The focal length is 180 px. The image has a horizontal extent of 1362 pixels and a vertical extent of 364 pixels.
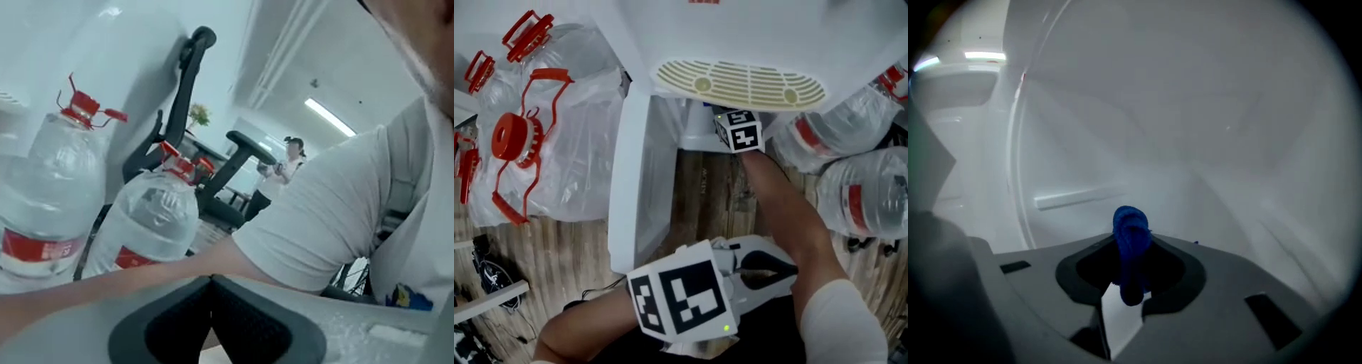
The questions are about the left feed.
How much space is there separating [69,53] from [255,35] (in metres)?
2.74

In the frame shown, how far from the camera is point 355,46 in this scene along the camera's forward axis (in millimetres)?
1829

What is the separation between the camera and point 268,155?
29.66 inches

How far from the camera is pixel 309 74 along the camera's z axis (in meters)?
2.67

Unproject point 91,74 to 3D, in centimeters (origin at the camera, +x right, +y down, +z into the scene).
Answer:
(-42.3, -34.3, 42.0)

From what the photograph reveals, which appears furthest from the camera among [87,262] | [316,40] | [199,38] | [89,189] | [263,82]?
[263,82]

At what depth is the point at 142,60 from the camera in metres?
0.61

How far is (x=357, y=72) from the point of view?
2184mm

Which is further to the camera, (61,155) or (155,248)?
(155,248)

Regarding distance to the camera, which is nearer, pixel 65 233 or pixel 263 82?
pixel 65 233

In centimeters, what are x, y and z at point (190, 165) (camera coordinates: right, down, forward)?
(-10.8, -4.8, 50.8)

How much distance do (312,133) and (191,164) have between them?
4576 millimetres

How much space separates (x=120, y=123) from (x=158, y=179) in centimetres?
47.0

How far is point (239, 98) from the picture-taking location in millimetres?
3983

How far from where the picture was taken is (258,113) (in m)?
4.16

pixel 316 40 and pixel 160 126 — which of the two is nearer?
pixel 160 126

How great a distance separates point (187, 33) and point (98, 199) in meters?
0.97

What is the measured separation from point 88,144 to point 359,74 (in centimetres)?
344.4

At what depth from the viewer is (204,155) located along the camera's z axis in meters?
1.23

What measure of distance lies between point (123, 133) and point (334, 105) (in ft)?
12.26

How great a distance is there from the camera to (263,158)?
2.472ft

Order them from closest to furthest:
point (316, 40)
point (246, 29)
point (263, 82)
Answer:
point (246, 29)
point (316, 40)
point (263, 82)

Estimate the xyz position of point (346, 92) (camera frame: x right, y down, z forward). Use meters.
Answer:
(2.137, -1.578, 2.673)
